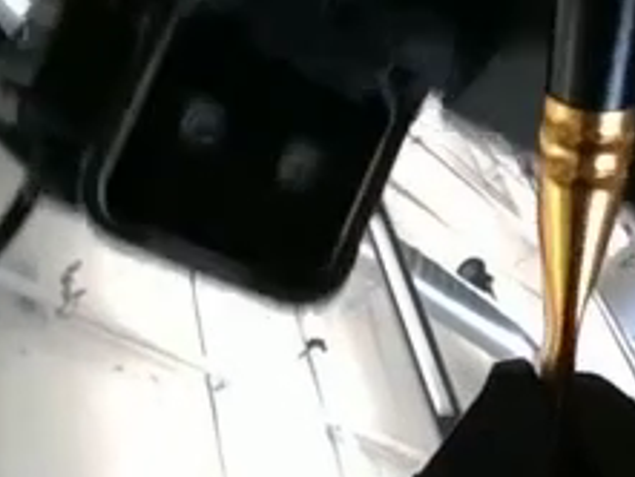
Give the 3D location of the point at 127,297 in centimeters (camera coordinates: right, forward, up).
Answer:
(-70.9, 373.0, -22.7)

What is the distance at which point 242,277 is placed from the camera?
175mm

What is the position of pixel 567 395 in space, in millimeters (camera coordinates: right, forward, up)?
(26, 94, -16)

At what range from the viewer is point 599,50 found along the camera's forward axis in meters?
0.076

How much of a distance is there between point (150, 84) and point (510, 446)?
10.5 cm

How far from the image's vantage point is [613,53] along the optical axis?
76 mm

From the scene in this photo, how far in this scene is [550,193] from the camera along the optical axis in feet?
0.268

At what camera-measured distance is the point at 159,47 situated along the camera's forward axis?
0.164 meters

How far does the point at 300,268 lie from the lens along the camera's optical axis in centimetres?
17.6

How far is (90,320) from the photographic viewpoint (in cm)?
362.8

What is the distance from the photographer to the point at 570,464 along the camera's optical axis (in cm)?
8.5

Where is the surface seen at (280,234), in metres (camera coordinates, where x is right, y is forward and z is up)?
(-0.006, 0.174, 0.001)

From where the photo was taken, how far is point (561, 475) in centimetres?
8.7
